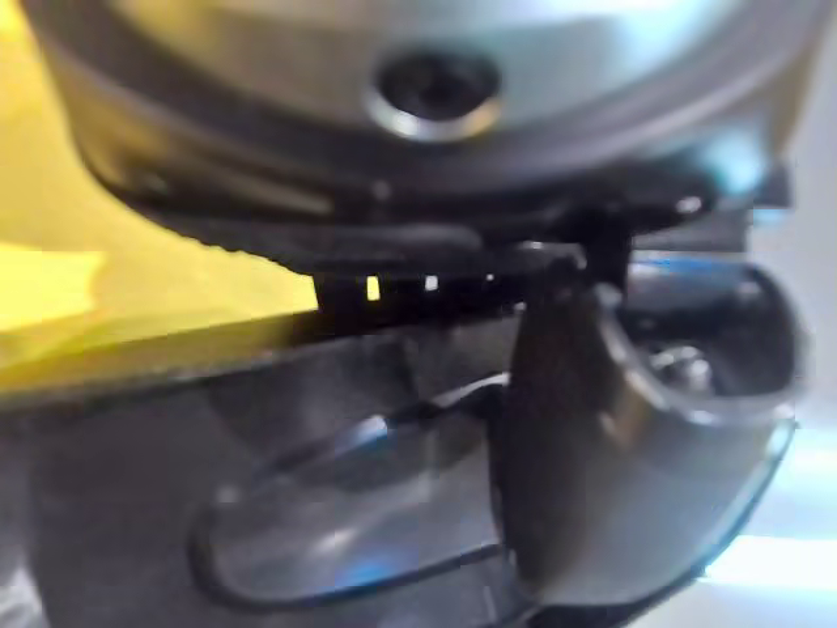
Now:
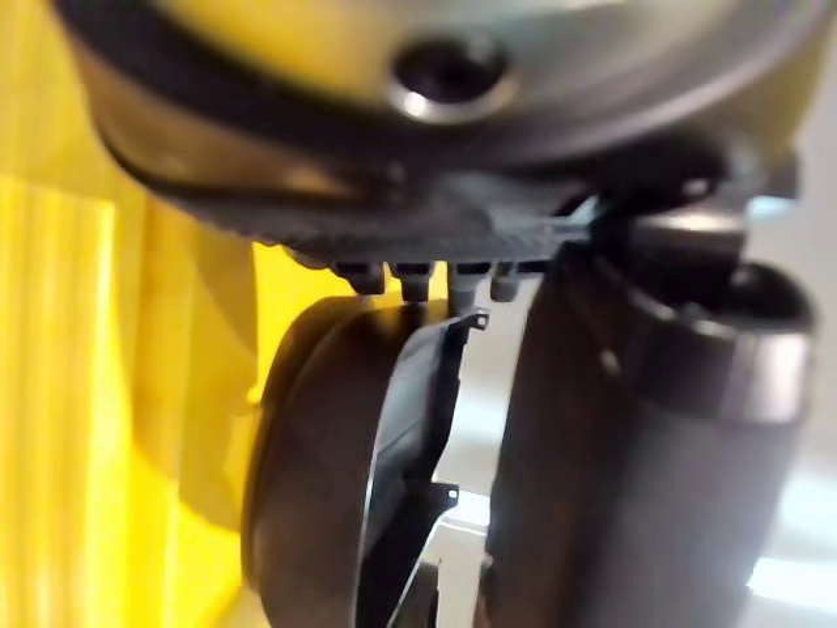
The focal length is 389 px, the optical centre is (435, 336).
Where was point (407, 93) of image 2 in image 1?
moved
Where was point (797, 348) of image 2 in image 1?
moved
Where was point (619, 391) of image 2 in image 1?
on the gripper
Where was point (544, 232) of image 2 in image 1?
moved
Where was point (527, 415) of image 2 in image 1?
on the gripper
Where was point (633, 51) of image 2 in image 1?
moved
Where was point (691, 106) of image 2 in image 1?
moved
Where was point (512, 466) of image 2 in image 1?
on the gripper
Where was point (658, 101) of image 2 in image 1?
moved
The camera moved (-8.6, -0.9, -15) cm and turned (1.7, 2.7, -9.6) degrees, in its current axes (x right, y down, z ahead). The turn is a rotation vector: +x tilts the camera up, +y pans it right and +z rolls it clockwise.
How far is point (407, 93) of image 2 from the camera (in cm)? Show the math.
In image 1: it moved, so can't triangulate
Depth by eye ≈ 4.7 cm
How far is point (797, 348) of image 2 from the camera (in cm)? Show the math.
In image 1: it moved, so can't triangulate
Depth by eye ≈ 4.2 cm
